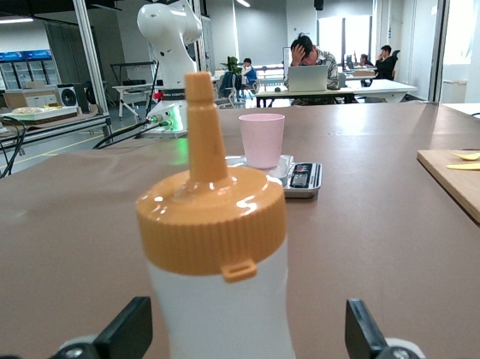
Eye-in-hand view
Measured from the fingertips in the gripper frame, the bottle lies 0.01m left, 0.06m up and 0.06m back.
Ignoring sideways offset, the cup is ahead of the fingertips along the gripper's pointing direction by 0.37m.
